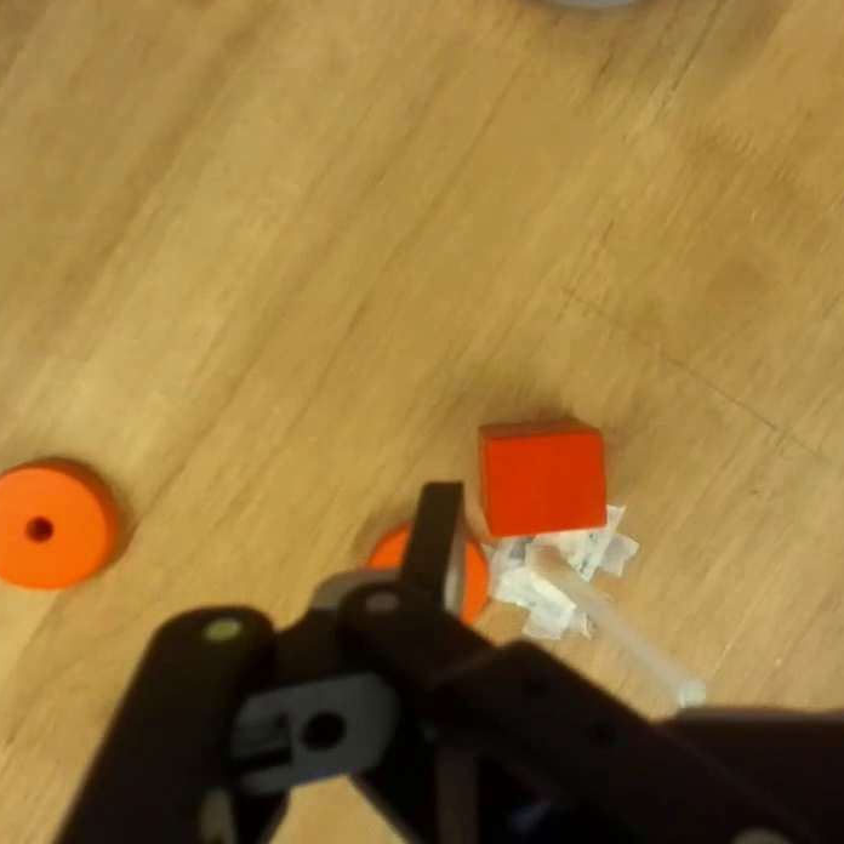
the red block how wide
Approximately 0.034 m.
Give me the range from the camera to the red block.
Approximately 0.242 m.
